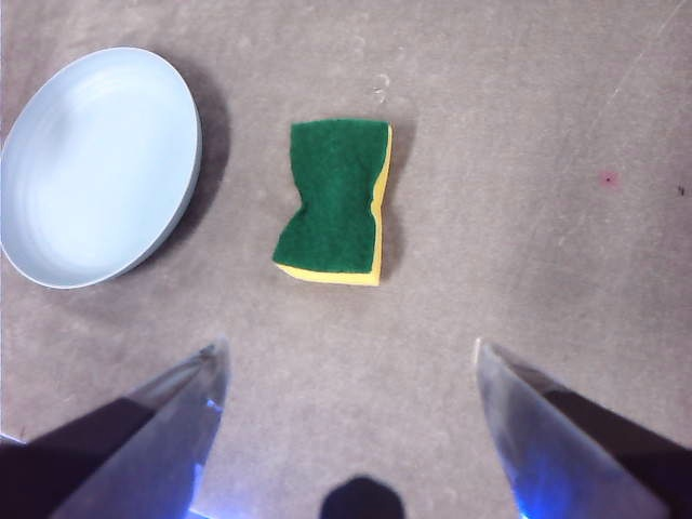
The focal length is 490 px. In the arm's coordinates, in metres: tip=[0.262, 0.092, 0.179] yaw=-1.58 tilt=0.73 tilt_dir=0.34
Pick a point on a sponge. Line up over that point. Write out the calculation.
Sponge: pixel (332, 194)
Spot straight below the gripper: (437, 386)
Offset right in the picture ≈ -0.055 m
Offset up in the picture ≈ 0.114 m
Picture right, in the arm's axes = (cos(yaw), sin(yaw)) = (cos(-1.58), sin(-1.58)) = (-0.009, -1.000)
Picture up, in the arm's axes = (-sin(yaw), cos(yaw)) = (1.000, -0.009)
Move = offset right * picture right + offset up * picture up = -0.055 * (-0.009, -1.000) + 0.114 * (1.000, -0.009) = (0.114, 0.054) m
Target = tip + move = (0.262, 0.092) + (0.114, 0.054) = (0.376, 0.146) m
Length of the move = sqrt(0.114^2 + 0.054^2) = 0.126 m
Lined up already (within 0.02 m)? 0.126 >= 0.02, so no
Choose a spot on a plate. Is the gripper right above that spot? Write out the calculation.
Plate: pixel (98, 161)
Spot straight below the gripper: (437, 386)
Offset right in the picture ≈ -0.271 m
Offset up in the picture ≈ 0.182 m
Picture right, in the arm's axes = (cos(yaw), sin(yaw)) = (cos(-1.58), sin(-1.58)) = (-0.009, -1.000)
Picture up, in the arm's axes = (-sin(yaw), cos(yaw)) = (1.000, -0.009)
Move = offset right * picture right + offset up * picture up = -0.271 * (-0.009, -1.000) + 0.182 * (1.000, -0.009) = (0.184, 0.269) m
Target = tip + move = (0.262, 0.092) + (0.184, 0.269) = (0.446, 0.361) m
Length of the move = sqrt(0.184^2 + 0.269^2) = 0.326 m
Lined up (within 0.02 m)? 0.326 >= 0.02, so no
